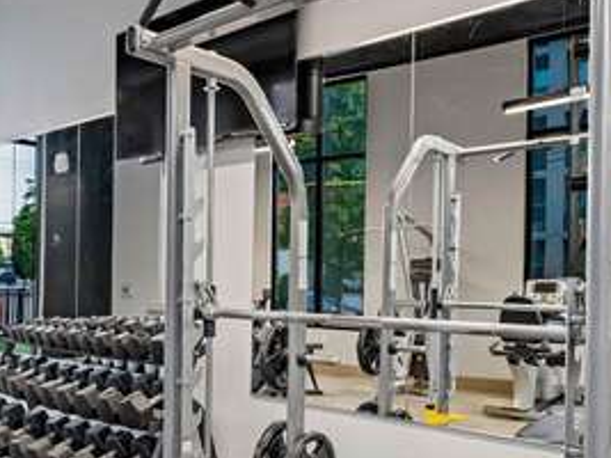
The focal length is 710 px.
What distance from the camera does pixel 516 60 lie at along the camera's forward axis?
10.3ft

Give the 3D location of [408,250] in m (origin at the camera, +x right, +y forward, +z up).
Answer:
(0.46, 3.39, -0.11)

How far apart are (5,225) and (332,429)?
140 inches

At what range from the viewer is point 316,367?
3.27m

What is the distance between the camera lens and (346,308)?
3.38 meters

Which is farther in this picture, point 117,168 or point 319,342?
point 117,168

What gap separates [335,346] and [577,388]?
156cm

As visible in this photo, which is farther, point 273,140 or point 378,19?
point 378,19

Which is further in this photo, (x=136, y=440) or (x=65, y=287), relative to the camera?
(x=65, y=287)

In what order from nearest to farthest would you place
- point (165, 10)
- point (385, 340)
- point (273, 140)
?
1. point (273, 140)
2. point (385, 340)
3. point (165, 10)

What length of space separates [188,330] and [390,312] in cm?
141

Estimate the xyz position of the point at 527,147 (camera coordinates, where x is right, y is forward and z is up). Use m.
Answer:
(0.93, 3.22, 0.33)

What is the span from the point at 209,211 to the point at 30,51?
349 cm

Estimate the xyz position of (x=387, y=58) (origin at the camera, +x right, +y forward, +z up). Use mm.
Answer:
(345, 3312, 737)

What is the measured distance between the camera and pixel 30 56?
5304mm

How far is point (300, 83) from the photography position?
137 inches

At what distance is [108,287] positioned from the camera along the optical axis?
15.0ft

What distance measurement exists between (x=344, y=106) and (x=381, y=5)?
472 mm

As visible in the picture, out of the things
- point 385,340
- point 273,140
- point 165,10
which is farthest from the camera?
point 165,10

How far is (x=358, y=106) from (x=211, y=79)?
48.1 inches

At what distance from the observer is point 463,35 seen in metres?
3.10

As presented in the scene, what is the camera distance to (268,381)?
138 inches

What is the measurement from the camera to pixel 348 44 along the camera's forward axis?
3.33m
